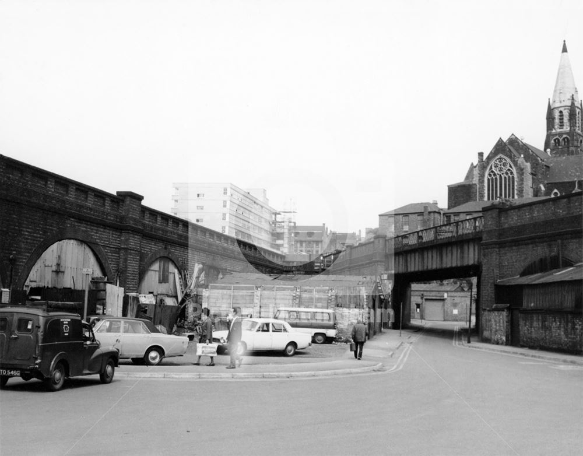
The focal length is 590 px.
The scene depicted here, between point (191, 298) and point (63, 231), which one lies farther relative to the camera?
point (191, 298)

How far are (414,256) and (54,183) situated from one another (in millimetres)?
29513

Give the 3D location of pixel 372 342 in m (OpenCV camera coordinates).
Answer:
(4.27, 6.03, 31.03)

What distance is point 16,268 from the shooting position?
18016 millimetres

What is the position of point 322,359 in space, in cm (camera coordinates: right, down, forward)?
(108, 456, 2031)

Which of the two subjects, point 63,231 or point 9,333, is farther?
point 63,231

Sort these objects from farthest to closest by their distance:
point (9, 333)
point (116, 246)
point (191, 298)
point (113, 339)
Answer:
point (191, 298) → point (116, 246) → point (113, 339) → point (9, 333)

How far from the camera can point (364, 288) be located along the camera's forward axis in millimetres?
31250

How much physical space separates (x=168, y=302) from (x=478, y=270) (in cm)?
2404

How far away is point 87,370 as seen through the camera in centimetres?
1286

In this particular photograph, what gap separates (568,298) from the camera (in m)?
25.4

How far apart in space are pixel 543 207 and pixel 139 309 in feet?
67.2

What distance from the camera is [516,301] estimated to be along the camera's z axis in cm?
3123

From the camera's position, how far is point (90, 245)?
22.4m

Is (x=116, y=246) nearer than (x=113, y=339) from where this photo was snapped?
No

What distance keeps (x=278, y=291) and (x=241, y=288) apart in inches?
72.6

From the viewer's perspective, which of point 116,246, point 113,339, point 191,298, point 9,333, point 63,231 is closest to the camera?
point 9,333

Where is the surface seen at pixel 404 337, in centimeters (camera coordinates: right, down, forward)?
(731, 712, 3797)

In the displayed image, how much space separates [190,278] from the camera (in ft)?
105

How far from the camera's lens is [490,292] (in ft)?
109

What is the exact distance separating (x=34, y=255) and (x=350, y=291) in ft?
54.8

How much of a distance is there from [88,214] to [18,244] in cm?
407

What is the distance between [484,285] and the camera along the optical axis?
3366 cm
